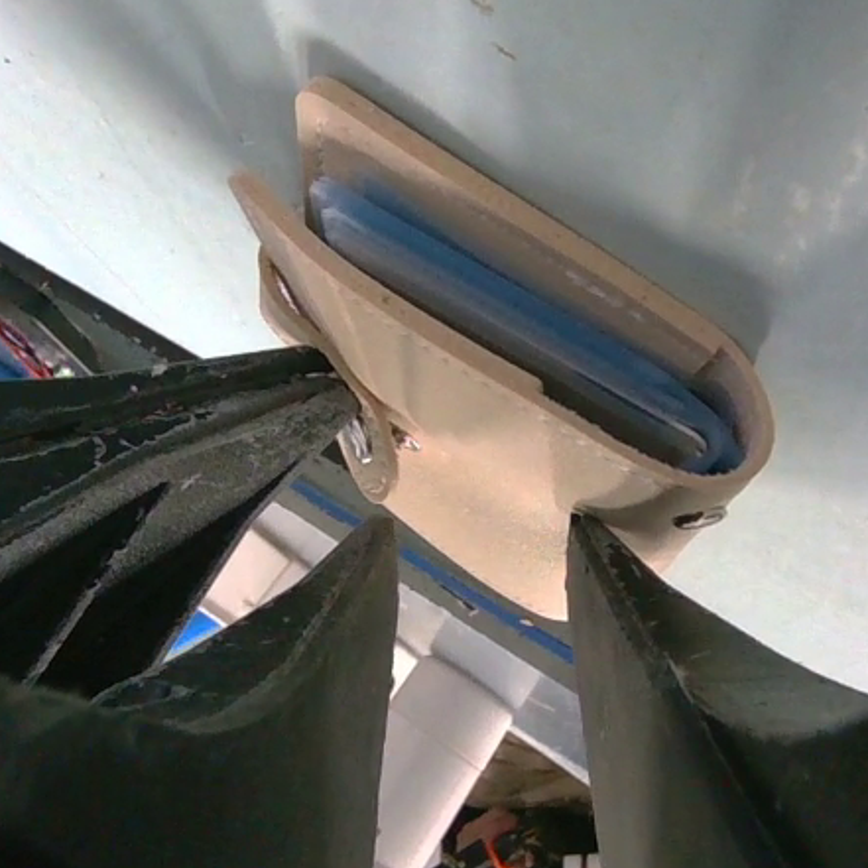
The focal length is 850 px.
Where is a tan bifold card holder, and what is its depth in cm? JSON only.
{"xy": [475, 455], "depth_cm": 13.0}
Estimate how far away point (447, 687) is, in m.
0.556
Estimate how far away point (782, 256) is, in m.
0.080
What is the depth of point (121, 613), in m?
0.145
